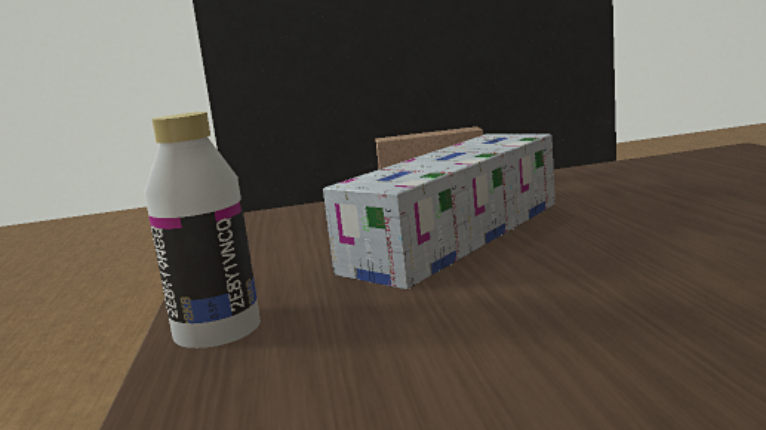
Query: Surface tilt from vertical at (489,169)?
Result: About 0°.
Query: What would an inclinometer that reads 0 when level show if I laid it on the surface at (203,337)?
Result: About 90°.
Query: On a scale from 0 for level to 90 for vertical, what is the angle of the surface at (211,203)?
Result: About 90°.
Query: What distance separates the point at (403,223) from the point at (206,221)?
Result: About 0.124 meters.
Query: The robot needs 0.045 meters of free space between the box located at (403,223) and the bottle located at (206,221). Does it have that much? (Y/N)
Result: Y.
